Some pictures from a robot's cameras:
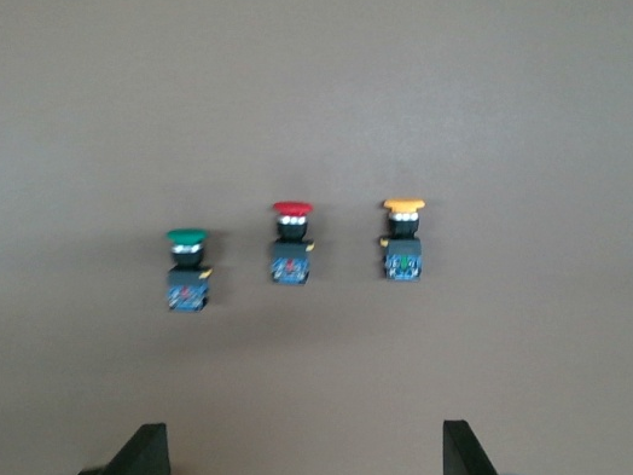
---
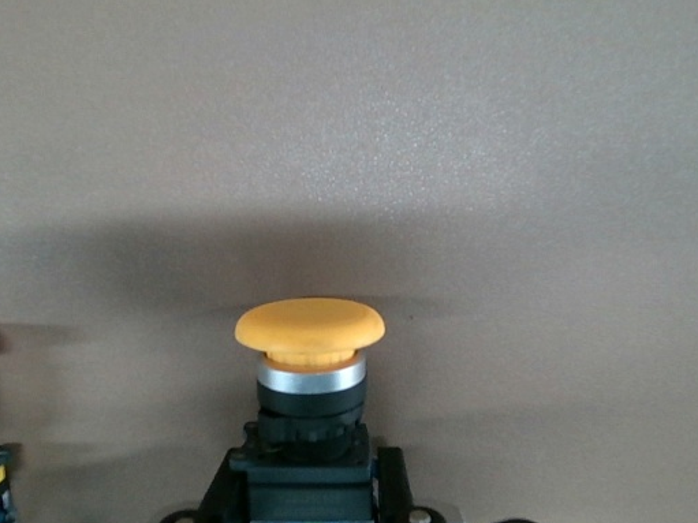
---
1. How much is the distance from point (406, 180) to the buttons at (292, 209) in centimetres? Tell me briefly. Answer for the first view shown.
Somewhere around 11.9 centimetres.
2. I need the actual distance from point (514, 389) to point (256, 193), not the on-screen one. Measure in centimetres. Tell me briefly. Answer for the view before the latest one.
Roughly 34.7 centimetres in a straight line.
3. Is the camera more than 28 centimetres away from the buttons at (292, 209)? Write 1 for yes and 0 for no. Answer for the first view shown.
1
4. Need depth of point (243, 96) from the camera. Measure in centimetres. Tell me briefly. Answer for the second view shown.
Approximately 15.3 centimetres.
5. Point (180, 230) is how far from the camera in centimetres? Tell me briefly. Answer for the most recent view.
Looks like 15.7 centimetres.
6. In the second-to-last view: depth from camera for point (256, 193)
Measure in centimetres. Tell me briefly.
About 47.7 centimetres from the camera.
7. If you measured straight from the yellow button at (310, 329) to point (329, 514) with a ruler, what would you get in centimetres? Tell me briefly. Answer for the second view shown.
roughly 5.0 centimetres
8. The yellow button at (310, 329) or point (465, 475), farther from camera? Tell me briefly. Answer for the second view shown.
Point (465, 475) is farther.
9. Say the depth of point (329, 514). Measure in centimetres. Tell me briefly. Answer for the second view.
Somewhere near 13.8 centimetres.
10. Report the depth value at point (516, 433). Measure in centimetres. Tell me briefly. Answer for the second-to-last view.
Close to 49.9 centimetres.
